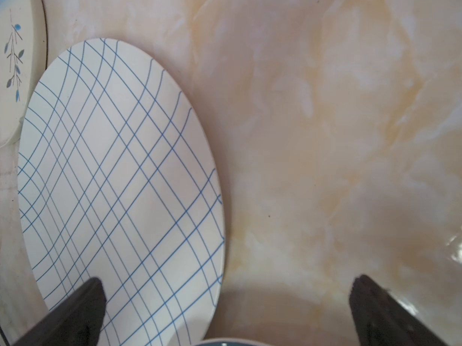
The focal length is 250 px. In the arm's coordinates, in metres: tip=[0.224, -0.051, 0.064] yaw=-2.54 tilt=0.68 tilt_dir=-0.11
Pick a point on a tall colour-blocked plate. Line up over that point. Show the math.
Tall colour-blocked plate: pixel (1, 18)
Where the gripper would land: (274, 239)
Offset right in the image ≈ -0.315 m
Offset up in the image ≈ 0.180 m
Image right, in the arm's axes = (cos(yaw), sin(yaw)) = (cos(-2.54), sin(-2.54)) = (-0.824, -0.566)
Image up, in the arm's axes = (-sin(yaw), cos(yaw)) = (0.566, -0.824)
Move = offset right · image right + offset up · image up = -0.315 · (-0.824, -0.566) + 0.180 · (0.566, -0.824) = (0.361, 0.030) m
Goal = tip + move = (0.224, -0.051) + (0.361, 0.030) = (0.585, -0.021) m
Length of the move = √(0.361² + 0.030²) = 0.362 m
Lined up before moving (within 0.02 m)? 0.362 ≥ 0.02, so no
